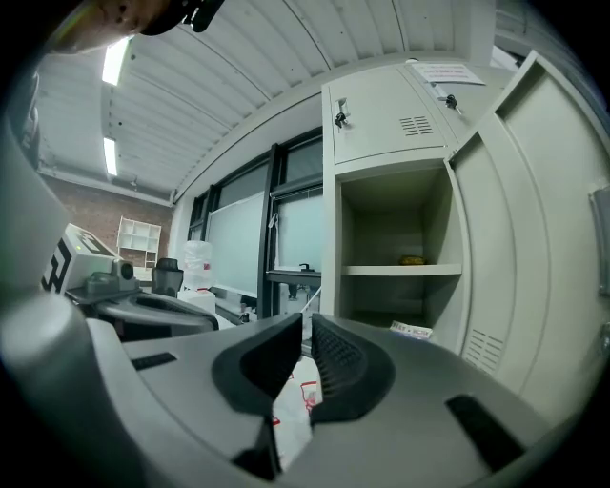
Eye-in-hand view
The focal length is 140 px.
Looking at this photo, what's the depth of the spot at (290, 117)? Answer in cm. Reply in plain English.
From the lens, the spot at (290, 117) is about 126 cm away.
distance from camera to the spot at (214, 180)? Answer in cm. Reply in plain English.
The spot at (214, 180) sits 236 cm from the camera.
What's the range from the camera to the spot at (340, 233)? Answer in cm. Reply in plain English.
In this image, the depth of the spot at (340, 233) is roughly 31 cm.
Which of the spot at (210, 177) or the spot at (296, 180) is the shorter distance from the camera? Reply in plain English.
Of the spot at (210, 177) and the spot at (296, 180), the shallower in depth is the spot at (296, 180).
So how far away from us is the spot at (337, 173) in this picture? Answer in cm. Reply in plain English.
Relative to the camera, the spot at (337, 173) sits at a depth of 32 cm.
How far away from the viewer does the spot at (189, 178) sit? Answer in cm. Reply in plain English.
Looking through the camera, the spot at (189, 178) is about 242 cm away.
